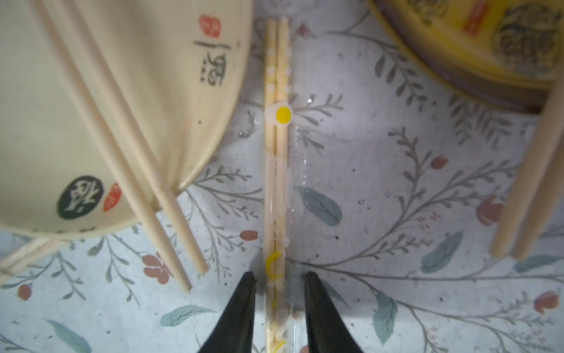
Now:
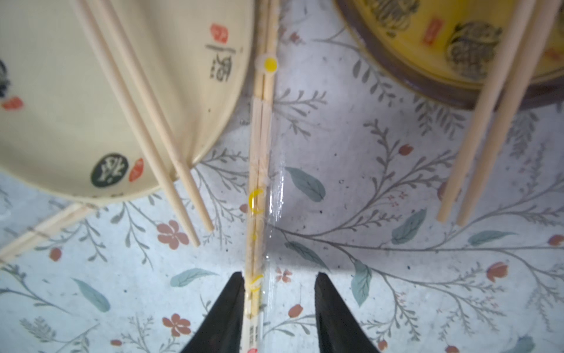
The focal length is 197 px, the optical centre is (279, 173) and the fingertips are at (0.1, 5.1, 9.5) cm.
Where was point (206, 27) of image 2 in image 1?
[194, 19]
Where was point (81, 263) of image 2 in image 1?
[55, 302]
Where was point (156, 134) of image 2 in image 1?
[131, 156]
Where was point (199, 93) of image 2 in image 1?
[187, 101]
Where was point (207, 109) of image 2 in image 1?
[197, 120]
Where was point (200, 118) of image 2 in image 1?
[188, 131]
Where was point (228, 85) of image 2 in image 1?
[222, 91]
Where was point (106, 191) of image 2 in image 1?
[75, 225]
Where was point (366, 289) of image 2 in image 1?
[391, 325]
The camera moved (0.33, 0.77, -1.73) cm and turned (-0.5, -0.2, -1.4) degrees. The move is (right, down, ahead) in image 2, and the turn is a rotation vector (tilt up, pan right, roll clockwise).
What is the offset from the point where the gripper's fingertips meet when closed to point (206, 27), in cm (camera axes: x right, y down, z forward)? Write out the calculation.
In image 1: (194, 19)
Lens distortion: small, but non-square pixels can throw off triangulation
Depth ≈ 8.5 cm
Right of the camera ≈ -3.2 cm
Down from the camera ≈ -5.9 cm
Offset = (right, down, depth) − fingertips = (-3.2, -5.9, 8.5) − (0.1, 5.1, 9.5) = (-3.3, -11.0, -1.0) cm
Would the fingertips close on that exact spot? no
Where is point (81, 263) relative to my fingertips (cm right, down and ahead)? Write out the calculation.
In image 1: (55, 302)
Lens distortion: small
Corrected for the turn = (55, 302) rotated by (0.5, 0.2, 1.4) degrees = (55, 294)
Disparity in y = 294 − 263 = 31 px
Pixels from centre = 294 − 173 = 121 px
Depth = (focal length × move down − pixels from centre × move ahead) / disparity = (197 × 0.77 − 121 × (-1.73)) / 31 = (151.69 − (-209.33)) / 31 = 361.02 / 31 = 11.6 cm
Right of the camera ≈ -11.7 cm
Down from the camera ≈ 5.0 cm
Offset = (right, down, depth) − fingertips = (-11.7, 5.0, 11.6) − (0.1, 5.1, 9.5) = (-11.8, -0.1, 2.1) cm
Would the fingertips close on that exact spot? no
